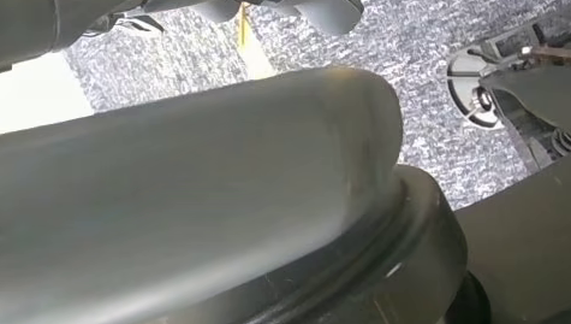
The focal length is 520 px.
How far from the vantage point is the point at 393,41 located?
1.917ft

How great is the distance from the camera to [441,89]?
0.581 m

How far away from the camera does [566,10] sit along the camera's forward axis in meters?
0.495

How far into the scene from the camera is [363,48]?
60.3cm

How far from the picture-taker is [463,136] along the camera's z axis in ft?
1.943

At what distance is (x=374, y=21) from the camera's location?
583 millimetres
